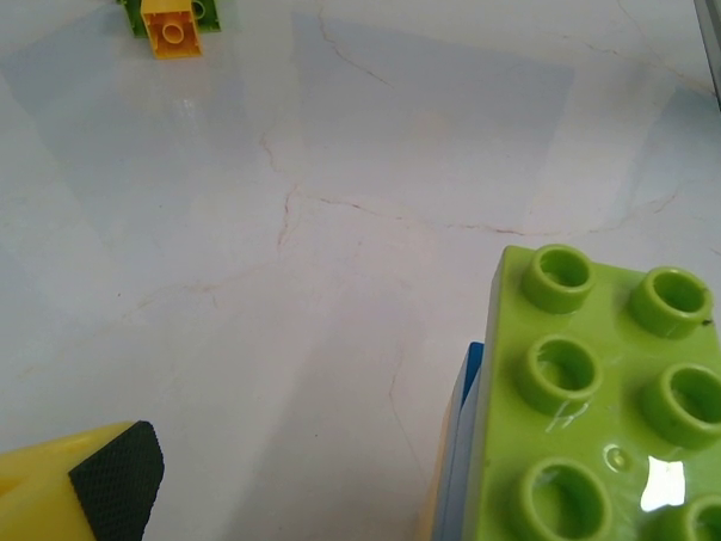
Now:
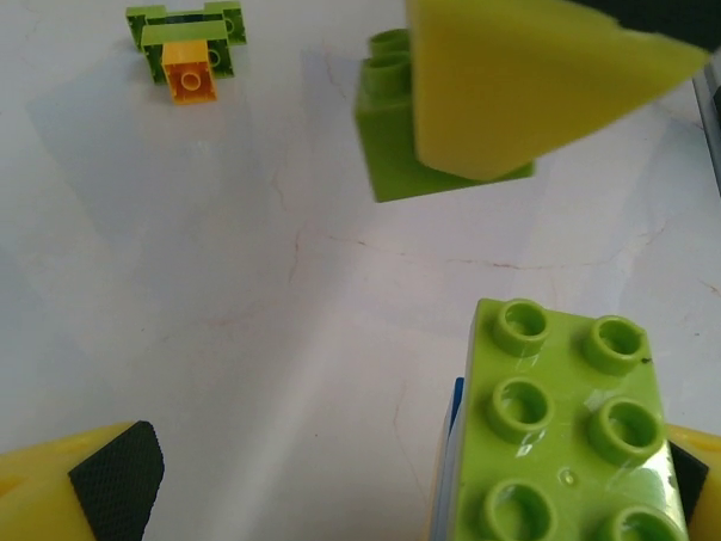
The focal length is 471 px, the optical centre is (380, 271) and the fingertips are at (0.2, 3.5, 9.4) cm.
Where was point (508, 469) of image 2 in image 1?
[547, 445]
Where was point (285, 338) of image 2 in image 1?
[274, 305]
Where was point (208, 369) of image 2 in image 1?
[190, 337]
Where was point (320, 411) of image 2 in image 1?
[311, 383]
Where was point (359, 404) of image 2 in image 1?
[353, 375]
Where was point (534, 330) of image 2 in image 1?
[573, 282]
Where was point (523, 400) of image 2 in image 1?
[561, 364]
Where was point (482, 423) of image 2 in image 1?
[512, 390]
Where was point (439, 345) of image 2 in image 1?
[440, 314]
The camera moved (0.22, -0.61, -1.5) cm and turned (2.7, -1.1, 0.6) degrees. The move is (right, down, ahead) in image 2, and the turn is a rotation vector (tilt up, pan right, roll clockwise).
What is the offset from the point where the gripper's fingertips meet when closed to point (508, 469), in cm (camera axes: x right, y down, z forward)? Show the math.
Same point in image 1: (547, 445)
Lens distortion: small
Corrected for the turn = (547, 445) rotated by (-2.7, 1.1, -0.6) degrees = (563, 470)
Parallax in x = 563 - 508 = 55 px
Pixels from centre = 563 - 380 = 183 px
Depth = (focal length × move right - pixels from centre × move ahead) / parallax = (471 × 0.22 - 183 × (-1.5)) / 55 = (103.62 - (-274.5)) / 55 = 378.12 / 55 = 6.9 cm
Right of the camera = (x - centre x) × depth / focal length = (508 - 380) × 6.9 / 471 = 1.9 cm
Down from the camera = (y - centre y) × depth / focal length = (469 - 271) × 6.9 / 471 = 2.9 cm
From the fingertips = (right, down, depth) - fingertips = (1.9, 2.9, 6.9) - (0.2, 3.5, 9.4) = (1.7, -0.6, -2.5) cm
Between the fingers? maybe
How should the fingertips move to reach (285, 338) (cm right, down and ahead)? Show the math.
Same point in image 1: (274, 305)
Lens distortion: small
Corrected for the turn = (274, 305) rotated by (-2.7, 1.1, -0.6) degrees = (283, 328)
Parallax in y = 328 - 338 = -10 px
Pixels from centre = 328 - 271 = 57 px
Depth = (focal length × move down - pixels from centre × move ahead) / parallax = (471 × (-0.61) - 57 × (-1.5)) / (-10) = (-287.31 - (-85.5)) / (-10) = -201.81 / (-10) = 20.2 cm
Right of the camera = (x - centre x) × depth / focal length = (285 - 380) × 20.2 / 471 = -4.1 cm
Down from the camera = (y - centre y) × depth / focal length = (338 - 271) × 20.2 / 471 = 2.9 cm
From the fingertips = (right, down, depth) - fingertips = (-4.1, 2.9, 20.2) - (0.2, 3.5, 9.4) = (-4.3, -0.6, 10.8) cm
Between the fingers? no
